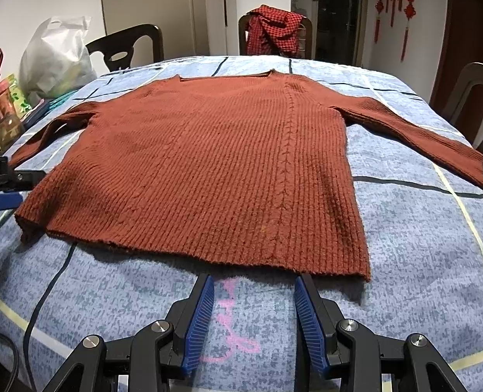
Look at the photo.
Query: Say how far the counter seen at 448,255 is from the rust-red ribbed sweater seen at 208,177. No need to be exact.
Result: roughly 19 centimetres
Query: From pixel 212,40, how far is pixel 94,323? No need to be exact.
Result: roughly 133 centimetres
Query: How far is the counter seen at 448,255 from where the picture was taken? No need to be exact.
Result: roughly 12 centimetres
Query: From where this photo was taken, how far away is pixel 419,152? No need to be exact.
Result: roughly 22 centimetres
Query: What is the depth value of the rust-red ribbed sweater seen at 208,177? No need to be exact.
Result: roughly 18 centimetres
